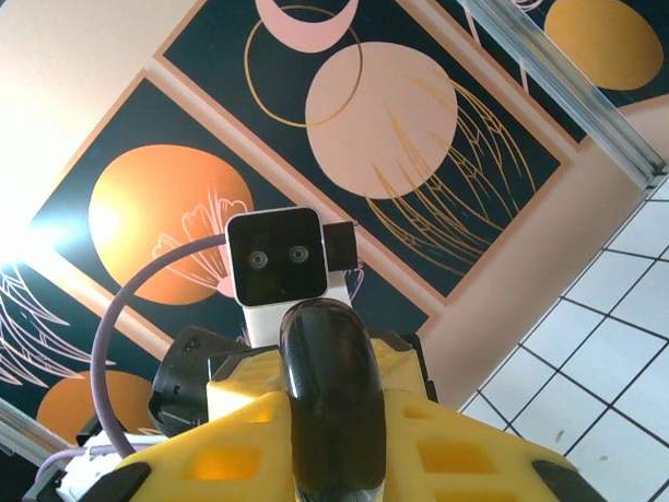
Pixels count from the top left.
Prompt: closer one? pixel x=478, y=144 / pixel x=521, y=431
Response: pixel x=521, y=431

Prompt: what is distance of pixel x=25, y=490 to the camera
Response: 71 centimetres

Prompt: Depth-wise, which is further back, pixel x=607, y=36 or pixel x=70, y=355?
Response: pixel x=70, y=355

